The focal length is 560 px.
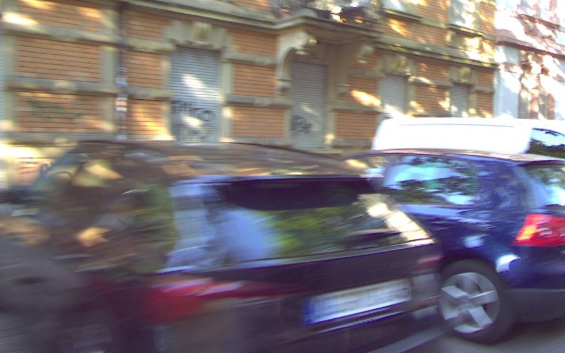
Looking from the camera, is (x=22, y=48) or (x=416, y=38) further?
(x=416, y=38)

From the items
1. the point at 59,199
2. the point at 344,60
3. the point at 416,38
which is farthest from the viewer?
the point at 416,38

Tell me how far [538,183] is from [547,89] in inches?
653

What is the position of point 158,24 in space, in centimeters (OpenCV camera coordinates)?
(-225, -267, 1040)

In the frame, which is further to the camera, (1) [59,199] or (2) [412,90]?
(2) [412,90]

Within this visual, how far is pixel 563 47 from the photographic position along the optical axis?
1891 cm

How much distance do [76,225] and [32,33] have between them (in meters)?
6.94

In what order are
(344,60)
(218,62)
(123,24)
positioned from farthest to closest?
(344,60)
(218,62)
(123,24)

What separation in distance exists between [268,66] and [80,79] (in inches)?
153

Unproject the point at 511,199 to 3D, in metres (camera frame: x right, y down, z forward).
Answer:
(1.76, 0.17, 4.21)

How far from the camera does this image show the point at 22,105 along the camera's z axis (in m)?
9.07

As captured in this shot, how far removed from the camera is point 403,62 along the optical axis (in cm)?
1432

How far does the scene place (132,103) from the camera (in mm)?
10186

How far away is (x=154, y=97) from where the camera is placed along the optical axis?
1040 cm

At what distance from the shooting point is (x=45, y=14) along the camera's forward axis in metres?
9.15

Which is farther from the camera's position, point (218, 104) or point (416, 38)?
point (416, 38)

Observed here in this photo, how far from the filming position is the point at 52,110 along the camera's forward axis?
9.31 m

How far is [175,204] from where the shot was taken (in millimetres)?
2575

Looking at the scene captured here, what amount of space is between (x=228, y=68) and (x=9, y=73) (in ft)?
13.0

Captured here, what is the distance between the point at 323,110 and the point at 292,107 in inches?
35.7

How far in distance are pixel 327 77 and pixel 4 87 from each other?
6.72 meters

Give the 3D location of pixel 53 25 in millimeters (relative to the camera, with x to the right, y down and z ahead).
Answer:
(-3622, -2319, 9204)

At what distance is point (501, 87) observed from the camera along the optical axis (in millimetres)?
16984
